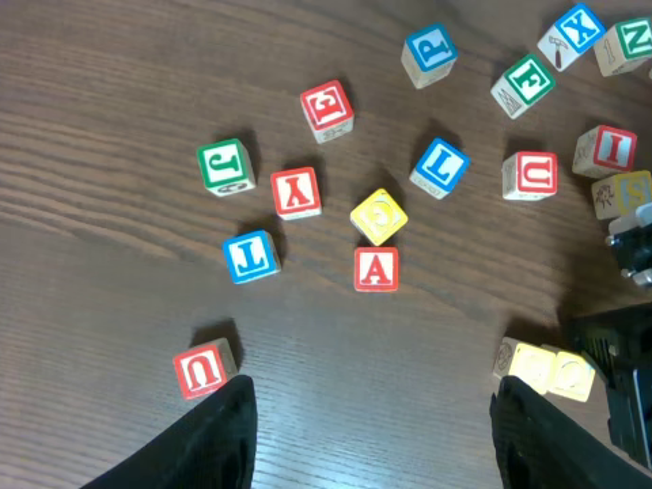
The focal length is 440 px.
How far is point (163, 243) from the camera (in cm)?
32.7
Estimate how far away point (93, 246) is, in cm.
32.4
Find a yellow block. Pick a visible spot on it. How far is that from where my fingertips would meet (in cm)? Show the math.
Where the fingertips would meet: pixel (366, 401), depth ≈ 9.5 cm
Yellow block: pixel (378, 218), depth ≈ 30.9 cm
Ahead = object depth - fingertip depth = 30.9 - 9.5 = 21.4 cm
Right of the fingertips ≈ 0.6 cm
Down from the fingertips ≈ -5.2 cm
Distance = √(ahead² + right² + down²) = √(21.4² + 0.6² + (-5.2)²) = 22.0 cm
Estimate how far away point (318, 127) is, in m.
0.310
